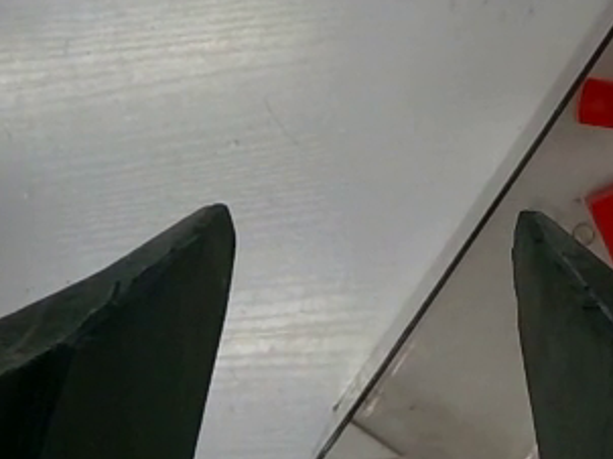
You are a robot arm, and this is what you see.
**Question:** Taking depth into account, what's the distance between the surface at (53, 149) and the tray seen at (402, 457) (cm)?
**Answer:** ~18 centimeters

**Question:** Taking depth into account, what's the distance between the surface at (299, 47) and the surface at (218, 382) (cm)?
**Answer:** ~13 centimeters

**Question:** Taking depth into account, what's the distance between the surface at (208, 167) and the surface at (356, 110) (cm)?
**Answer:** ~6 centimeters

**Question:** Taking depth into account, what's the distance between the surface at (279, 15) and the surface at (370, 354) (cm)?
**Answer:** ~13 centimeters

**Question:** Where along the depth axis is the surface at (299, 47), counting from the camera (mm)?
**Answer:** ~295 millimeters

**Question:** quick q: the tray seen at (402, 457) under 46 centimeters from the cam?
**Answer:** yes

